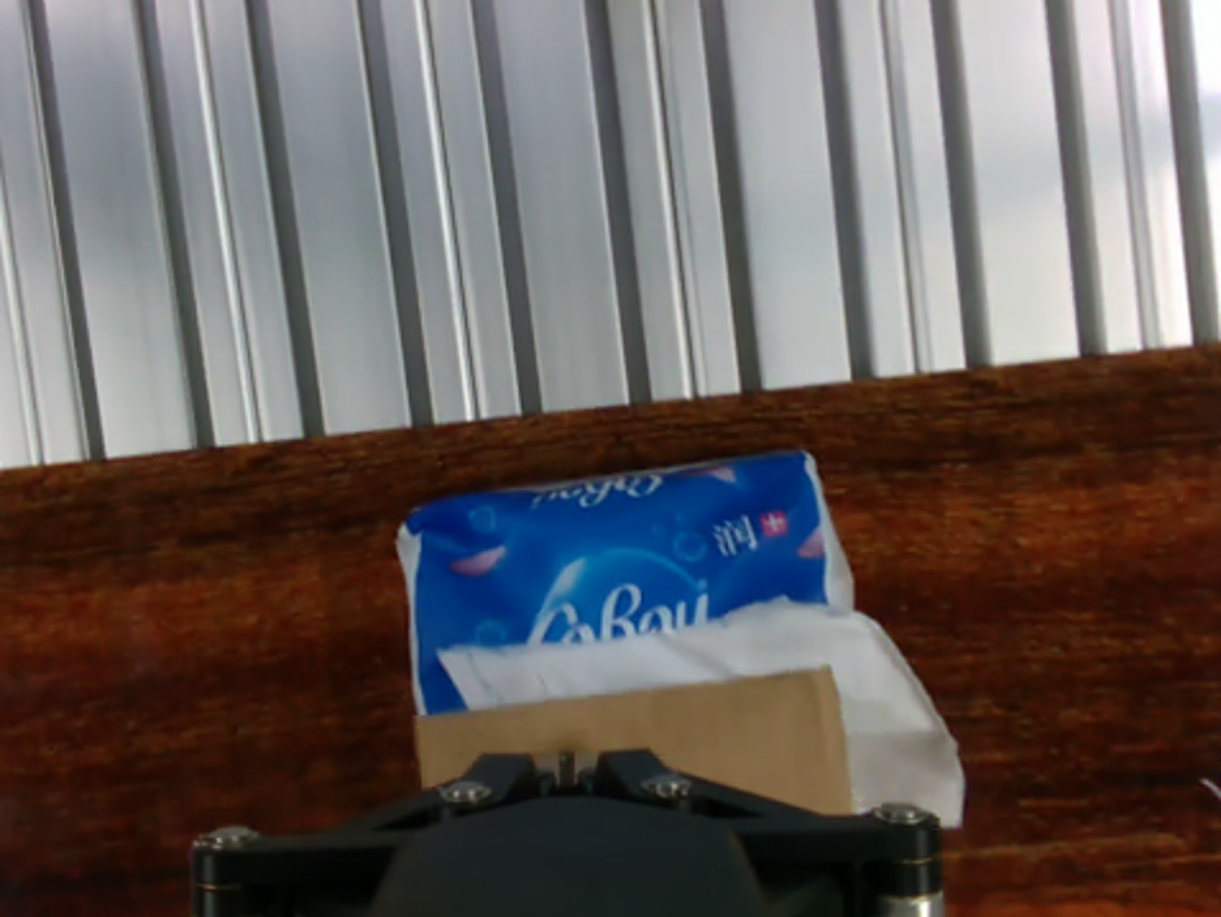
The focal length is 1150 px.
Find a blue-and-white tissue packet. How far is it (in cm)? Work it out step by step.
Pixel: (596, 560)
Endpoints: (412, 615), (825, 506)
Span in pixels = √((825 - 412)² + (615 - 506)²) = 427 px
True span ≈ 13.9 cm
Depth = focal length × true span / span in pixels = 1150 × 13.9 / 427 = 37.4 cm
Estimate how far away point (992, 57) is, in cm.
40.6
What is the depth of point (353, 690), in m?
0.421
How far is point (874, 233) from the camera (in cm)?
41.0
